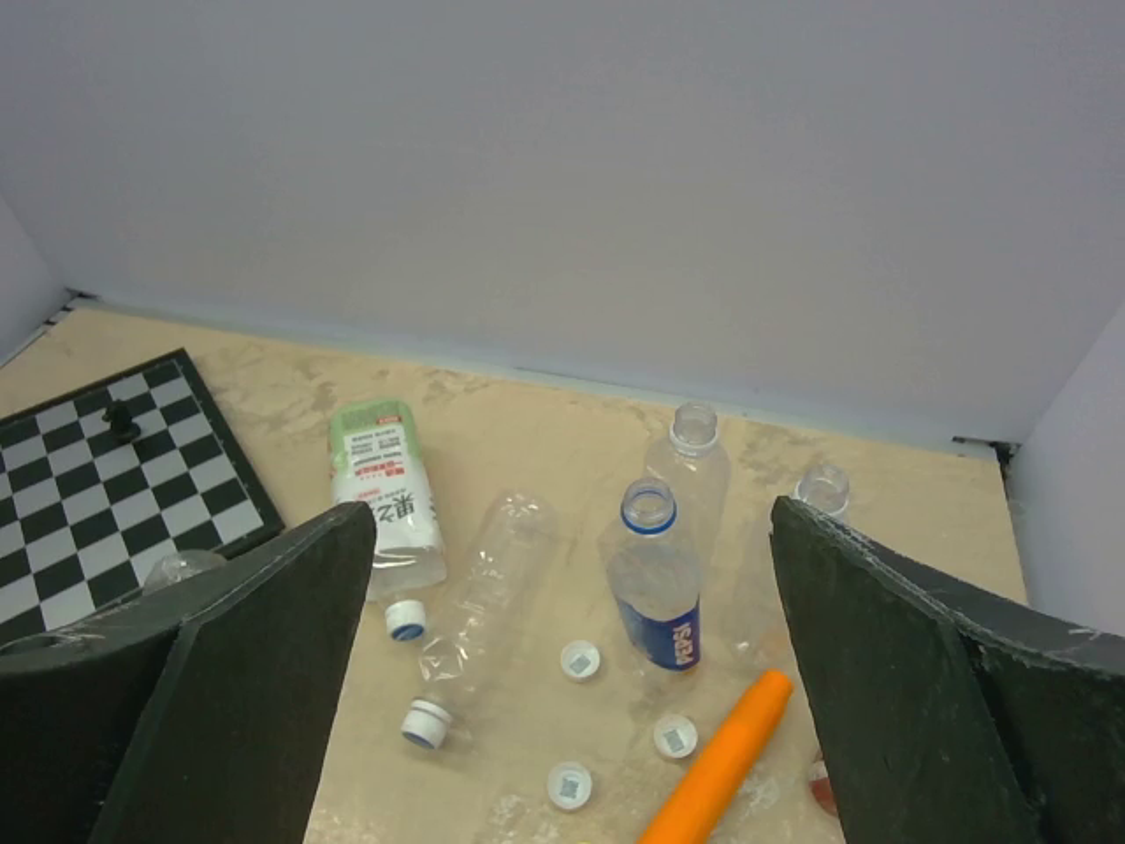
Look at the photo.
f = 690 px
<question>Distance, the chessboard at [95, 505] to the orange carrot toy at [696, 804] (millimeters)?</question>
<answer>approx. 582 mm</answer>
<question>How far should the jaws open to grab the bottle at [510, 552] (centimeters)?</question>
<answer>approx. 5.9 cm</answer>
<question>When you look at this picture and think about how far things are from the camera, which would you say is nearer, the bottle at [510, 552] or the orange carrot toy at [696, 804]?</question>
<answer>the orange carrot toy</answer>
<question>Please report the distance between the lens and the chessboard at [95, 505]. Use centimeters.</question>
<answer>approx. 63.2 cm</answer>
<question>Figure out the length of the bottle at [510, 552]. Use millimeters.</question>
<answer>approx. 207 mm</answer>
